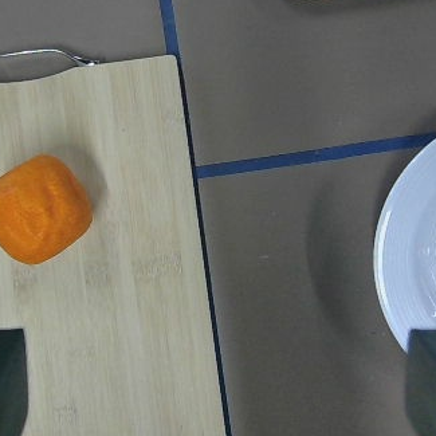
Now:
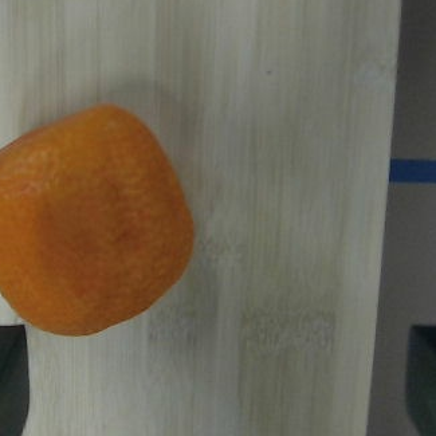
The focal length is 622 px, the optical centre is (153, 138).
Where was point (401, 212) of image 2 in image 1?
[207, 192]
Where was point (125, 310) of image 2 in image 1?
[57, 242]
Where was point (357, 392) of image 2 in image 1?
[202, 294]
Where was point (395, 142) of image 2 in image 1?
[195, 156]
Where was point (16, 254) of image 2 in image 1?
[5, 221]
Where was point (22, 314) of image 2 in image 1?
[11, 253]
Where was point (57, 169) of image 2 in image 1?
[19, 182]
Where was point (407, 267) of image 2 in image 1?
[216, 221]
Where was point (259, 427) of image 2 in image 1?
[153, 323]
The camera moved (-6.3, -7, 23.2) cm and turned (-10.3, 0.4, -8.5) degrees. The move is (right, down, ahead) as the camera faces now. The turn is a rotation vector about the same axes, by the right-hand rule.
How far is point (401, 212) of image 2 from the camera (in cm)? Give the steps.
Match in image 1: (207, 192)
Lens distortion: small
Without the rotation = (207, 192) rotated by (10.3, -0.4, 8.5) degrees = (202, 87)
Disparity in x = 202 - 401 = -199 px
Pixels from centre = 202 - 153 = 49 px
Depth = (focal length · move right - pixels from centre · move ahead) / disparity = (622 · (-6.3) - 49 · 23.2) / (-199) = (-3918.6 - 1136.8) / (-199) = -5055.4 / (-199) = 25.4 cm
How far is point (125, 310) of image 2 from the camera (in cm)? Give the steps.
Match in image 1: (57, 242)
Lens distortion: small
Without the rotation = (57, 242) rotated by (10.3, -0.4, 8.5) degrees = (48, 114)
Disparity in y = 114 - 310 = -196 px
Pixels from centre = 114 - 138 = -24 px
Depth = (focal length · move down - pixels from centre · move ahead) / disparity = (622 · (-7) - (-24) · 23.2) / (-196) = (-4354 - (-556.8)) / (-196) = -3797.2 / (-196) = 19.4 cm
